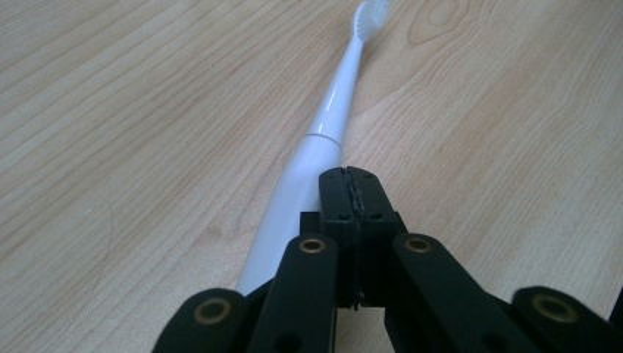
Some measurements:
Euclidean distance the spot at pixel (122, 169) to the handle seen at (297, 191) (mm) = 79
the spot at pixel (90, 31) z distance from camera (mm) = 155
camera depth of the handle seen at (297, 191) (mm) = 103
